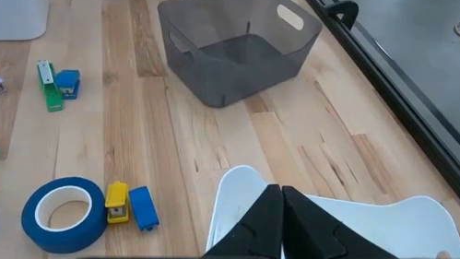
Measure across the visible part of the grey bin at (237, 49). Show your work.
Real size: about 21.4 cm
Opposite edges: (167, 58), (320, 30)
Size in the image = sqrt((320 - 167)^2 + (58 - 30)^2) = 156 px
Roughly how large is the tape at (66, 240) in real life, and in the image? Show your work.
Real size: about 6.4 cm
Opposite edges: (57, 179), (69, 251)
Size in the image = sqrt((69 - 57)^2 + (251 - 179)^2) = 73 px
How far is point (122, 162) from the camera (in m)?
0.316
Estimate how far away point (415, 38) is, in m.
2.670
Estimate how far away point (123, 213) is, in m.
0.265
